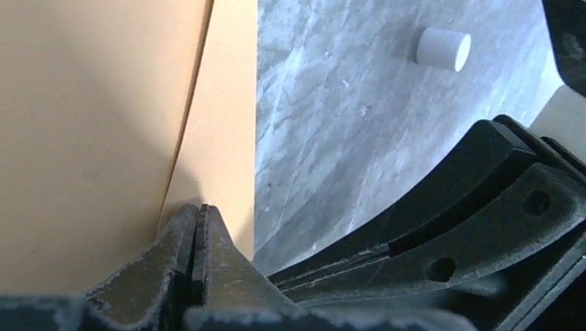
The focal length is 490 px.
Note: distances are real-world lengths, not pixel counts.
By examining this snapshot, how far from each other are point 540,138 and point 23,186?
6.31 inches

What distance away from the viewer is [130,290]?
79mm

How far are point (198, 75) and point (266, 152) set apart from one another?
0.172ft

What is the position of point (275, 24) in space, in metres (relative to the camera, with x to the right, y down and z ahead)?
(-0.006, -0.045, 0.157)

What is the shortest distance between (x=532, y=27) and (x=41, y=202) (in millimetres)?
505

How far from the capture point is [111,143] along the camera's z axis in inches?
4.56

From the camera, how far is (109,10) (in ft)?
0.337

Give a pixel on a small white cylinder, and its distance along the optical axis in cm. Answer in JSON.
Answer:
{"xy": [441, 47], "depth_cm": 26.3}

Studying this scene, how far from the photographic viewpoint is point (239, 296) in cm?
8.0

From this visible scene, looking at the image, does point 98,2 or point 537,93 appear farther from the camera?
point 537,93

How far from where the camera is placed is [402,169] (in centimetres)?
31.8

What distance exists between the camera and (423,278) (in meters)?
0.158

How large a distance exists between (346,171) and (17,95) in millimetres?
175

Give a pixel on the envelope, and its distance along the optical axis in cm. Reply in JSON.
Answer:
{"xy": [11, 95], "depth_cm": 9.0}

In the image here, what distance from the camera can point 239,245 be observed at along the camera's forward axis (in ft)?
0.594

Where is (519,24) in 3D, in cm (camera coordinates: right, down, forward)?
(19.1, -12.1, 44.7)

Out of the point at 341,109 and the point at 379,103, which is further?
the point at 379,103

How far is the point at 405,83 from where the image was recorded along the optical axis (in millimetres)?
270

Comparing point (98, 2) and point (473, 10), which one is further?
point (473, 10)
